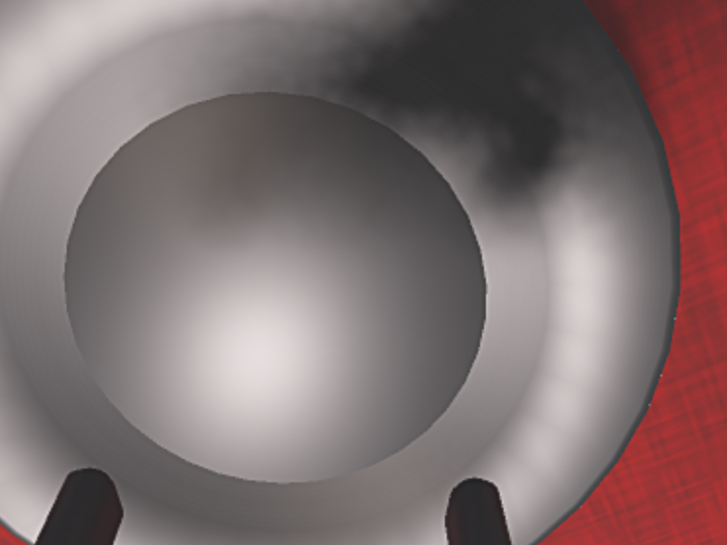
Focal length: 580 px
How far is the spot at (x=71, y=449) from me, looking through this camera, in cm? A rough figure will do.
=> 21 centimeters or so.
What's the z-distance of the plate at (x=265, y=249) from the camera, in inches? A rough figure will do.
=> 7 inches or so.
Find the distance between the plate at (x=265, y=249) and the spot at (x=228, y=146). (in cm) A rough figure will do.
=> The distance is about 3 centimeters.
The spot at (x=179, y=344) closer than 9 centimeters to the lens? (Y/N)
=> N
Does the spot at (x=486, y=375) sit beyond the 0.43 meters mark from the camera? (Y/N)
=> N
